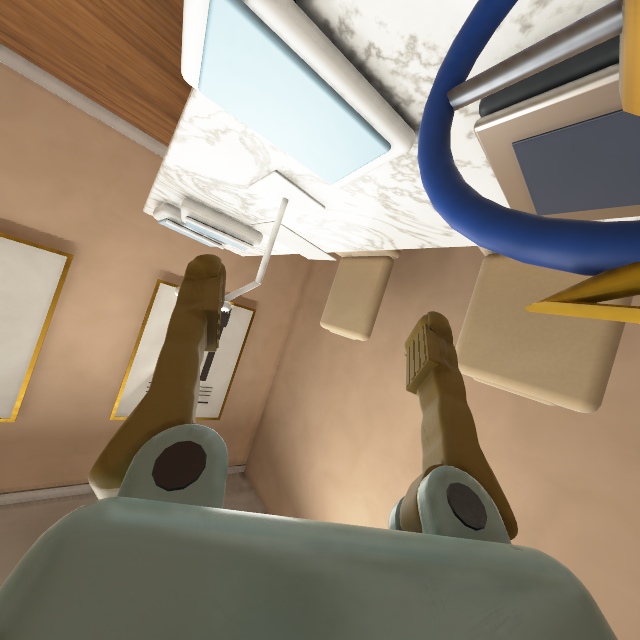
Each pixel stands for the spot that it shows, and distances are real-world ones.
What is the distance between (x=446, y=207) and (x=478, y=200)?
0.013 metres

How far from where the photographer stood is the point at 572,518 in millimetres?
1192

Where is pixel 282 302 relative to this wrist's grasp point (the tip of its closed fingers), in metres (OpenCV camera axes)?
(-0.480, -0.216, 3.082)

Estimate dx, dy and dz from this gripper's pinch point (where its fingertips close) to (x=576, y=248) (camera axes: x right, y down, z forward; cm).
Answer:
(7.4, -1.4, -6.1)

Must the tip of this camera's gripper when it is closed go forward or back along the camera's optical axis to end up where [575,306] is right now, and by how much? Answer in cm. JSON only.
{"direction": "back", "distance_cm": 6.2}

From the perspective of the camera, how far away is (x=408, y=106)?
369 millimetres

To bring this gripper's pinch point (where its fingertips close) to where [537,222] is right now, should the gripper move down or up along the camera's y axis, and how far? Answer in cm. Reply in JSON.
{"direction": "up", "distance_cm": 2.5}

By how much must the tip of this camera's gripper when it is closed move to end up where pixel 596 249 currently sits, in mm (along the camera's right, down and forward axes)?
(77, -13, -64)

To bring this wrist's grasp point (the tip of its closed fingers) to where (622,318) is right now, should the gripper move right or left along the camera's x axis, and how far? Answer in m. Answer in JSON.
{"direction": "right", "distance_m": 0.081}

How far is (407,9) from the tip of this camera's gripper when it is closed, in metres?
0.357

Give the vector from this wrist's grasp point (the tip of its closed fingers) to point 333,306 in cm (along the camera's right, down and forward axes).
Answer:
(9.7, -9.2, 171.6)

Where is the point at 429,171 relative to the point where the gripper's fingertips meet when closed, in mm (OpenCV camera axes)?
(51, -65, -14)

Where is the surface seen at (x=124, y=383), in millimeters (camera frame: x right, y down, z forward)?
(-1768, 574, 2282)

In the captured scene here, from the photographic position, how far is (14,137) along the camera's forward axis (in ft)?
5.644

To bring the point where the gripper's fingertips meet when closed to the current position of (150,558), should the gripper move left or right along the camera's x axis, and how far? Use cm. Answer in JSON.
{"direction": "left", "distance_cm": 2.3}

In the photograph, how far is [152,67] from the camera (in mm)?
1412

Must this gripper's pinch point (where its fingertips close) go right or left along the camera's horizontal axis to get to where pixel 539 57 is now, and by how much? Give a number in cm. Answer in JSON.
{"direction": "right", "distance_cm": 8.7}

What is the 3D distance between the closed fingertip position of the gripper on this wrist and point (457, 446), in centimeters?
8.5

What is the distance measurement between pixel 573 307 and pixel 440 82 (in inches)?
5.24
